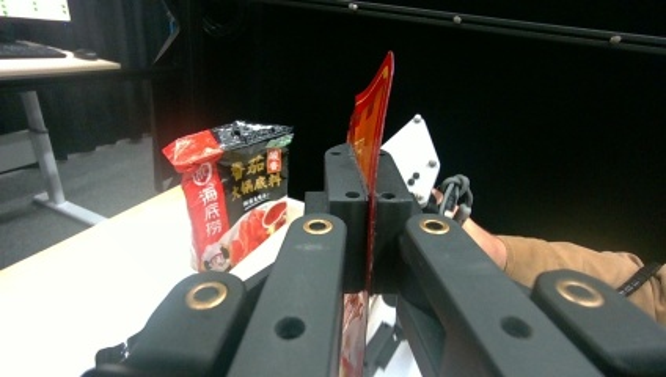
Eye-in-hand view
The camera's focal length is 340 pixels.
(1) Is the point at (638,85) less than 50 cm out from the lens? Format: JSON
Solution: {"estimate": false}
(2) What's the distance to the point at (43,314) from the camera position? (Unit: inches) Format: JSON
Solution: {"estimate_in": 14.6}
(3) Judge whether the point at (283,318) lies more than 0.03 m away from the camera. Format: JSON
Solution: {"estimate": true}
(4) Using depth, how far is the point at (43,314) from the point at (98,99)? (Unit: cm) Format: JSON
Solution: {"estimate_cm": 227.1}
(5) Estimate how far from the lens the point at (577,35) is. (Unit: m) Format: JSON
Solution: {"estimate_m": 0.880}
